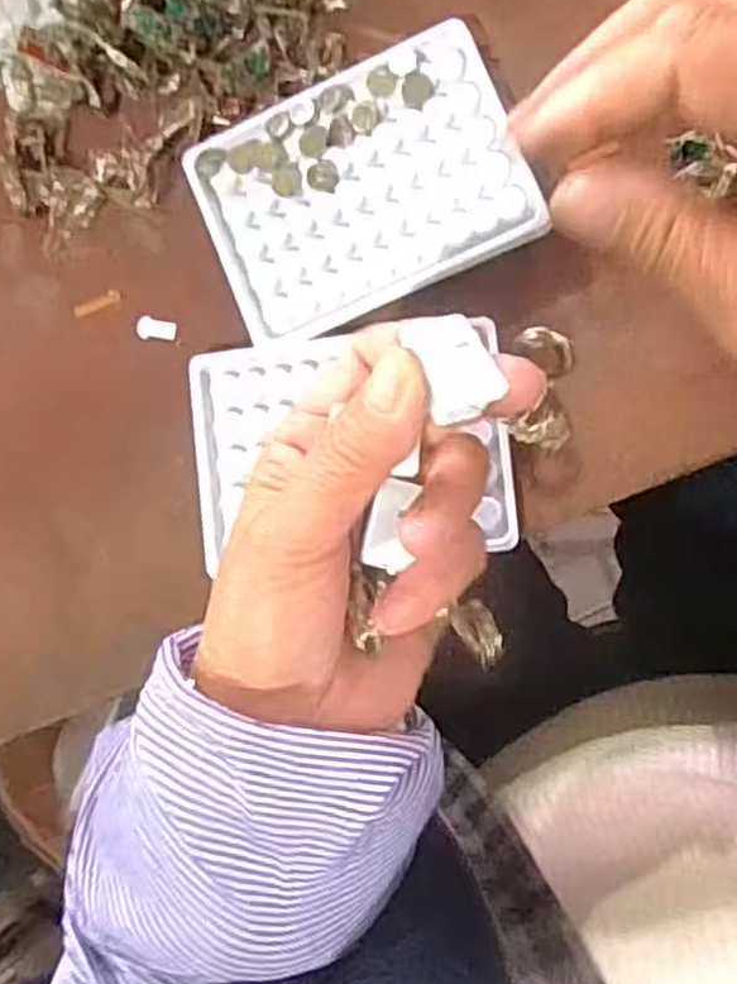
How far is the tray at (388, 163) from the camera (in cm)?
35.5
